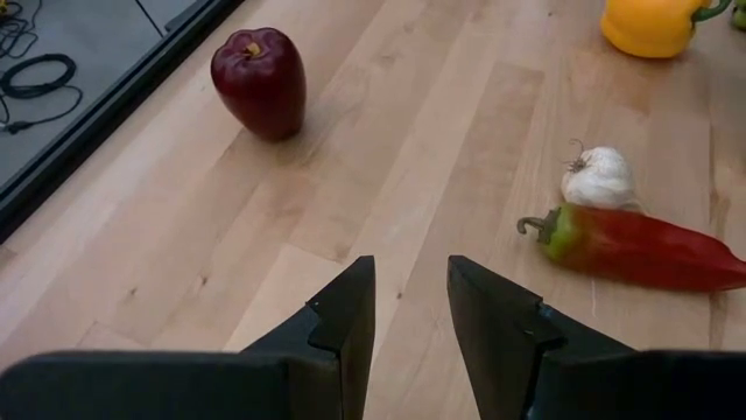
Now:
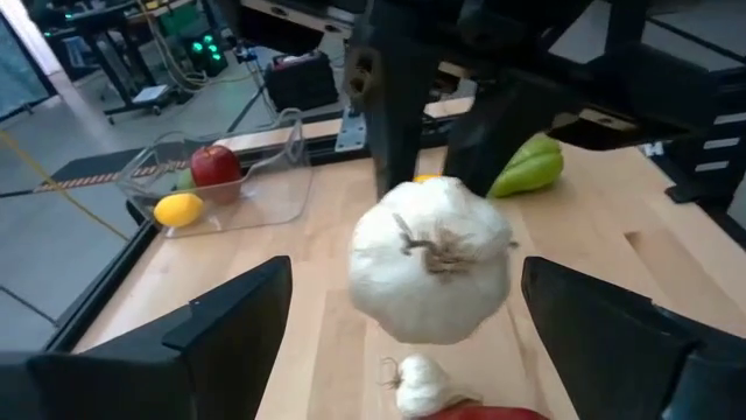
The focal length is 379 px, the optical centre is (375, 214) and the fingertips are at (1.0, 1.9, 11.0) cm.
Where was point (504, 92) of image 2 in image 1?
out of view
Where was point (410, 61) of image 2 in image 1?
out of view
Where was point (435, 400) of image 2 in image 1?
[616, 197]
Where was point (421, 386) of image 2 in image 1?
[610, 177]
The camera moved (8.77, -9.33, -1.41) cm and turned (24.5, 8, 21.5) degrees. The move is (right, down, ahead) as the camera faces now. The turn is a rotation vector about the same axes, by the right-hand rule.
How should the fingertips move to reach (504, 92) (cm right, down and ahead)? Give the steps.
Same point in image 1: out of view, so can't triangulate
Depth: about 13.7 cm
Right of the camera = (x - centre x) * depth / focal length = (504 - 375) * 13.7 / 379 = 4.7 cm
Down from the camera = (y - centre y) * depth / focal length = (92 - 214) * 13.7 / 379 = -4.4 cm
From the fingertips = (right, down, depth) - fingertips = (4.7, -4.4, 13.7) - (1.0, 1.9, 11.0) = (3.7, -6.3, 2.7) cm
Is that point where the fingertips would close? no
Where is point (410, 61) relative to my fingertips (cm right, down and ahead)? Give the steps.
Same point in image 1: out of view, so can't triangulate
Depth: about 12.2 cm
Right of the camera = (x - centre x) * depth / focal length = (410 - 375) * 12.2 / 379 = 1.1 cm
Down from the camera = (y - centre y) * depth / focal length = (61 - 214) * 12.2 / 379 = -4.9 cm
From the fingertips = (right, down, depth) - fingertips = (1.1, -4.9, 12.2) - (1.0, 1.9, 11.0) = (0.1, -6.8, 1.2) cm
Is that point where the fingertips would close? no
